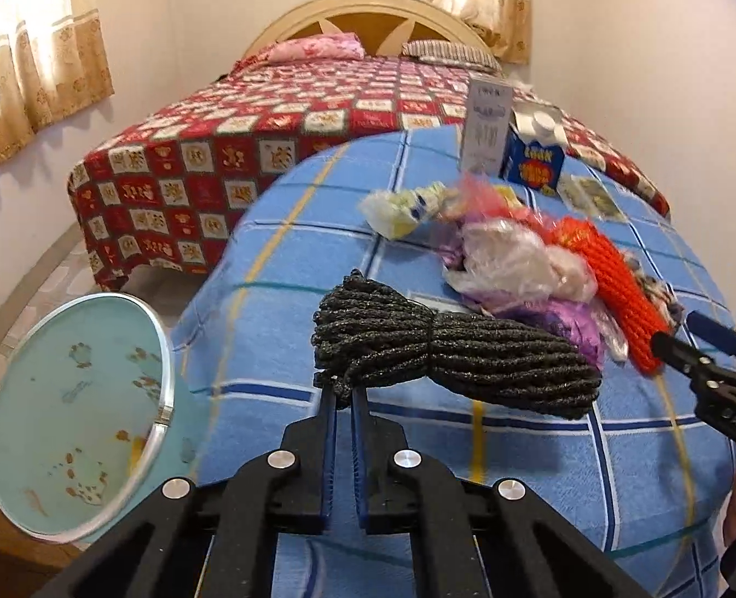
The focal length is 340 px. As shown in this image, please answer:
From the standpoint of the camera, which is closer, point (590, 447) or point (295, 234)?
point (590, 447)

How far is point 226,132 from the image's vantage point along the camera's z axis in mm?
613

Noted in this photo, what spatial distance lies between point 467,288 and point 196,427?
0.202 metres

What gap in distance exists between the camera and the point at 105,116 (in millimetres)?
1370

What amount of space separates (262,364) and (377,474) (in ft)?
0.409

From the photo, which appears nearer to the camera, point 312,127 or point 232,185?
point 312,127

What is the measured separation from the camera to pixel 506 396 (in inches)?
4.66

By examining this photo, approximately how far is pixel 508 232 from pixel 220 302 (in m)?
0.204

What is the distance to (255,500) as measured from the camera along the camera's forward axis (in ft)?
0.191

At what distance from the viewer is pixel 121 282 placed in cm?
99.1

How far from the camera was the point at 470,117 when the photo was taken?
35.5cm

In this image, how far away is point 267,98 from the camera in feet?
2.713

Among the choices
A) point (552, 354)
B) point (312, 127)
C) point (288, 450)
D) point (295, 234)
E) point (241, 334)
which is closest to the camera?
point (288, 450)

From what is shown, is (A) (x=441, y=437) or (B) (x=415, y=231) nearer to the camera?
(A) (x=441, y=437)

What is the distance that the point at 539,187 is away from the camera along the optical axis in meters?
0.382

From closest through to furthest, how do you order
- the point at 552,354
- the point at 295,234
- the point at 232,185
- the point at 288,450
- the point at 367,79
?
1. the point at 288,450
2. the point at 552,354
3. the point at 295,234
4. the point at 232,185
5. the point at 367,79

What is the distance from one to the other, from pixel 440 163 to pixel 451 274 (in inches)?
9.47

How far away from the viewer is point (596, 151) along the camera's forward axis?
0.593 m

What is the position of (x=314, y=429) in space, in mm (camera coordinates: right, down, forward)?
(-15, 36, 89)

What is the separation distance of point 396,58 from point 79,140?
2.104 m

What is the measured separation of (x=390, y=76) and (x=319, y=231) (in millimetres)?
1214

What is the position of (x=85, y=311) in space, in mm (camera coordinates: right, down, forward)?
(-265, 9, 235)

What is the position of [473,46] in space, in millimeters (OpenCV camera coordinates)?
(799, -1829, 1855)
